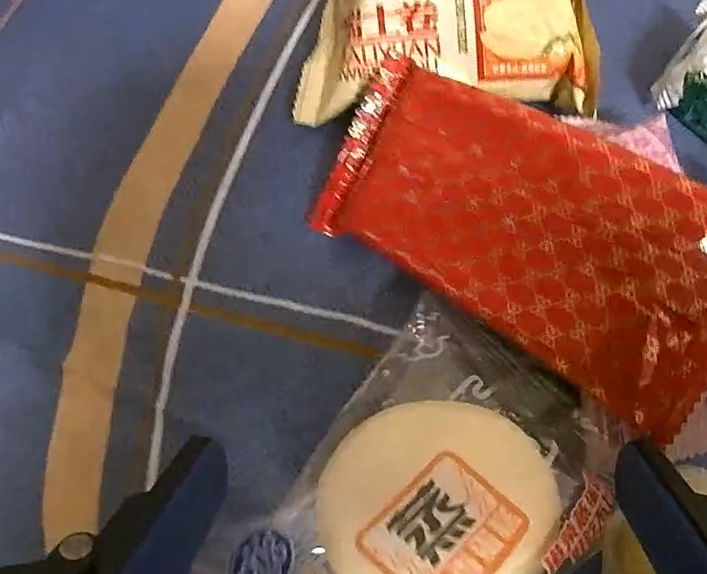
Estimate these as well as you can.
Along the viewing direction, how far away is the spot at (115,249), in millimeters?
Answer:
168
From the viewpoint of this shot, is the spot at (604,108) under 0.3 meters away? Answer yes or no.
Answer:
Yes
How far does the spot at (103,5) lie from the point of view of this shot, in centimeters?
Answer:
22.1
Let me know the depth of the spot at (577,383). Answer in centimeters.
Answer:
10.2
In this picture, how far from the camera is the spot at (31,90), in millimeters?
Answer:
209
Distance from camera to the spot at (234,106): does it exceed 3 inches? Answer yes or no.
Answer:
Yes
